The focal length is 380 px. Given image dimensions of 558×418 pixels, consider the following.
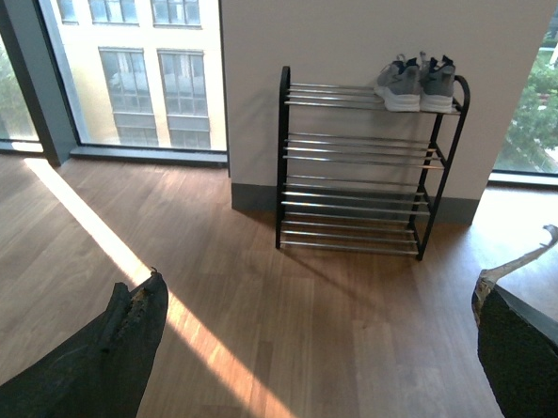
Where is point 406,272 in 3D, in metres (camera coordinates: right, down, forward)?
(0.377, 0.189, 1.101)

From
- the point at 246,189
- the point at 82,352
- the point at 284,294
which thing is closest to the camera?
the point at 82,352

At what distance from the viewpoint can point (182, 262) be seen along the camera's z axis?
113.1 cm

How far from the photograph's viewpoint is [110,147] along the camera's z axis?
5.822ft

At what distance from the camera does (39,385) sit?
62 millimetres

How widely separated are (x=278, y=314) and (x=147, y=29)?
4.024 feet

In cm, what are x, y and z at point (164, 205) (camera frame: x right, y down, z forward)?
(-42.5, -1.4, 139.6)

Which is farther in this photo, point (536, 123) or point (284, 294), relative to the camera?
point (536, 123)

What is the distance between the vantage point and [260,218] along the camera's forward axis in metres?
1.329

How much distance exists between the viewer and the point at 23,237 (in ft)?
4.044

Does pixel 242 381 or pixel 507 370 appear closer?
pixel 507 370

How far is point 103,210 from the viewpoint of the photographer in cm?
136.3

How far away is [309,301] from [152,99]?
1.162m

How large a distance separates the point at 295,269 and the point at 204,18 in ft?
3.363

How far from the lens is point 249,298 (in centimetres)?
101.4

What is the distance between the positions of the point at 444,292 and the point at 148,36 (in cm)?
142.8

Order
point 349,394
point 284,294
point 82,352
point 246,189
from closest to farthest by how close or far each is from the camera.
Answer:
point 82,352
point 349,394
point 284,294
point 246,189

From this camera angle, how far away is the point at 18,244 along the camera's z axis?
1.199 metres

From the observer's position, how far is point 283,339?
908mm

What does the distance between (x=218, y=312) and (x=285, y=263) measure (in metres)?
0.258

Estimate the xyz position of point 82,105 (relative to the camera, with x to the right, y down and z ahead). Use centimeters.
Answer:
(-88.3, -46.4, 168.3)

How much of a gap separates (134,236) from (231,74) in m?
0.606

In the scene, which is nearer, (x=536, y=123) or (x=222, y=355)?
(x=222, y=355)
